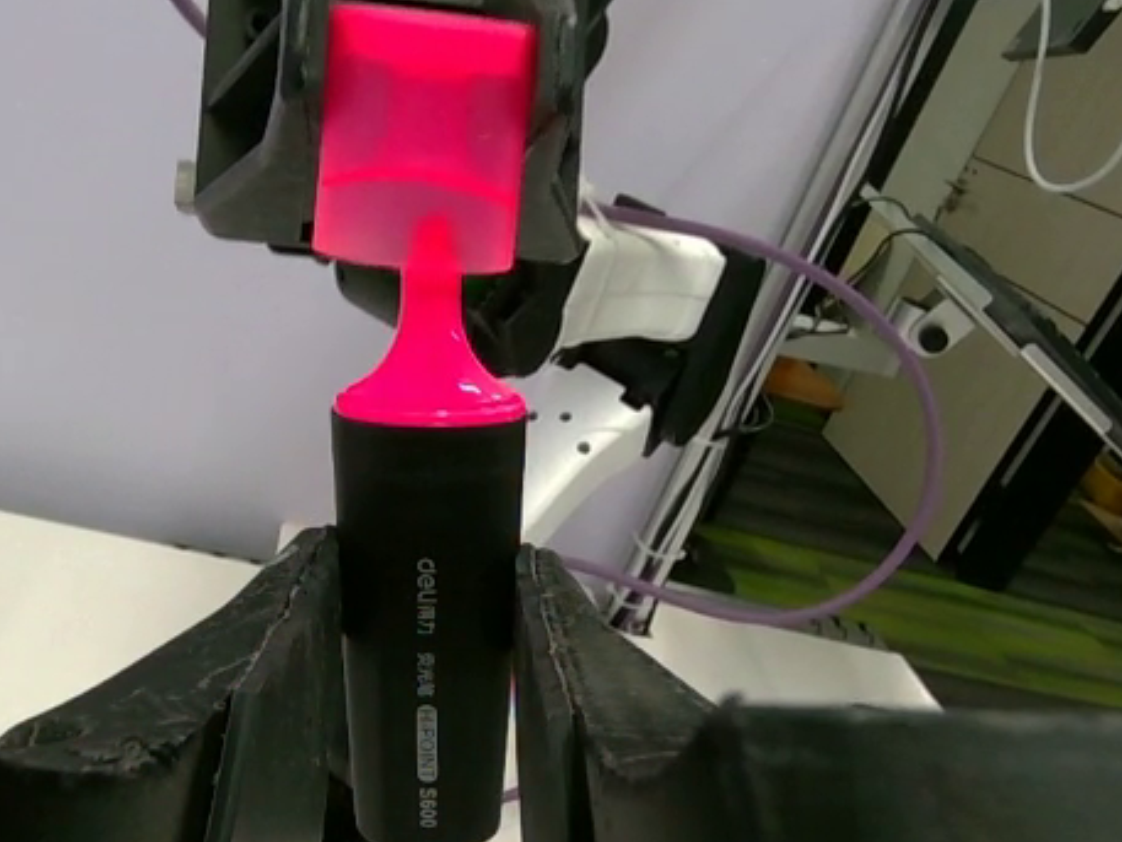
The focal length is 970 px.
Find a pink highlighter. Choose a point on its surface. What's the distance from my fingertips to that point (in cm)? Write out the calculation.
Where the fingertips would meet: pixel (427, 568), depth ≈ 14.9 cm
Pink highlighter: pixel (425, 84), depth ≈ 12.0 cm
Forward = object depth − fingertip depth = 12.0 − 14.9 = -2.9 cm
Right of the fingertips ≈ 0.1 cm
Down from the fingertips ≈ -6.4 cm
Total distance = √(forward² + right² + down²) = √((-2.9)² + 0.1² + (-6.4)²) = 7.0 cm
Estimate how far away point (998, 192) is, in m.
3.33
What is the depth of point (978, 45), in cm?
332.0
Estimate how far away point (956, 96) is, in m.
3.40
